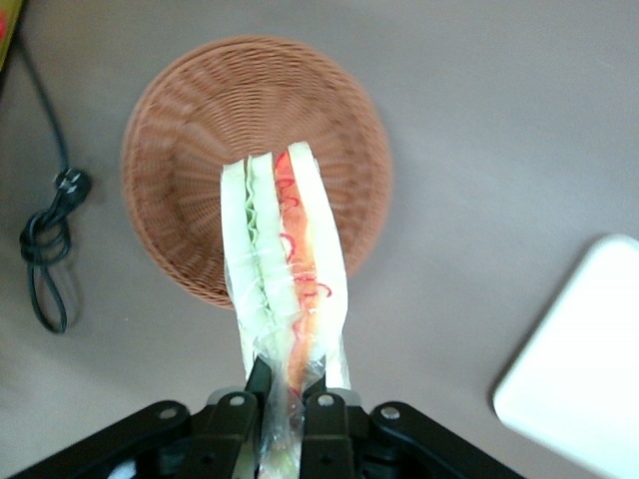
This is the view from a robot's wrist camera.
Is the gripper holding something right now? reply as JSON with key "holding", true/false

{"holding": true}

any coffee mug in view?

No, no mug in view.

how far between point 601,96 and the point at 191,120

~45.6 cm.

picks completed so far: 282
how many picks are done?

282 picks are done so far.

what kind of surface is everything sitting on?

It's a plain, smooth grey surface.

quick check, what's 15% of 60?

15% of 60 is 9.

